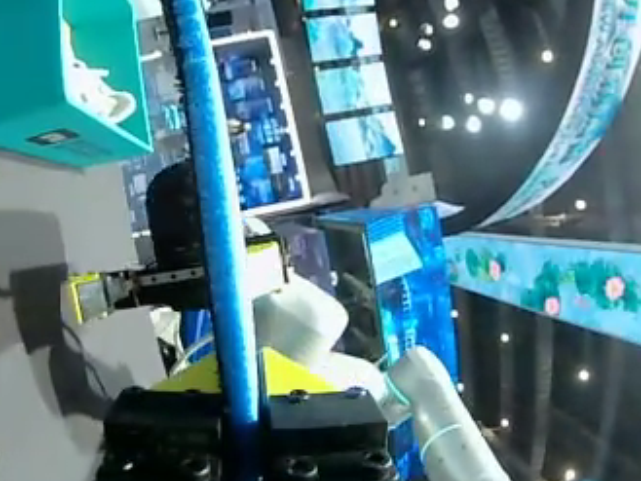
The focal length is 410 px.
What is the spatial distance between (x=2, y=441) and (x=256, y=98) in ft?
20.25

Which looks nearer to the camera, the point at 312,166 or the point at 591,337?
the point at 591,337

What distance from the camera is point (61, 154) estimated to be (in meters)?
0.49

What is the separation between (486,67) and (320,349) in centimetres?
528.5

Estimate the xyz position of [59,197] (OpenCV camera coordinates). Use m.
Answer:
(-0.393, -0.059, 0.533)

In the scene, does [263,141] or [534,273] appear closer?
[534,273]

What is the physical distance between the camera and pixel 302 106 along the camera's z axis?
6111mm

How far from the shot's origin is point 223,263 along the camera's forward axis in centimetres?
7.5

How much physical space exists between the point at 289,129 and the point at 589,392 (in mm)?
5591

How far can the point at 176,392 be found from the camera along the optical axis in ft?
0.28

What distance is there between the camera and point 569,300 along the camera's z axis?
4.11 metres

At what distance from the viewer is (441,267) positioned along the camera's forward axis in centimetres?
277.8

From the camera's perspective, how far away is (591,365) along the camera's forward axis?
13.109 feet

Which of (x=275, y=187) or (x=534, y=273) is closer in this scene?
(x=534, y=273)

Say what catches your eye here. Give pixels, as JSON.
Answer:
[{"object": "insole", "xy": [211, 125]}]

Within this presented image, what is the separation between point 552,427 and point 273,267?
597.2cm

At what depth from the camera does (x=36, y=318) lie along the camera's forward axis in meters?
0.41

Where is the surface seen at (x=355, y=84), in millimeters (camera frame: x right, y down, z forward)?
(603, -2464, 6250)
